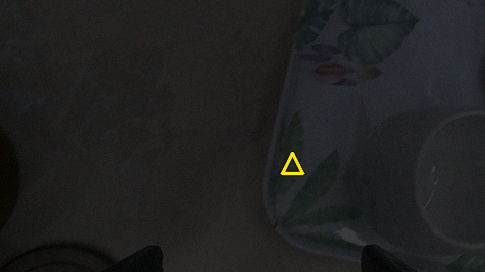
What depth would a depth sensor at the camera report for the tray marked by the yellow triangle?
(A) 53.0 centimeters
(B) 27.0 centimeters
(B) 27.0 centimeters
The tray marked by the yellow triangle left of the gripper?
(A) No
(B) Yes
(A) No
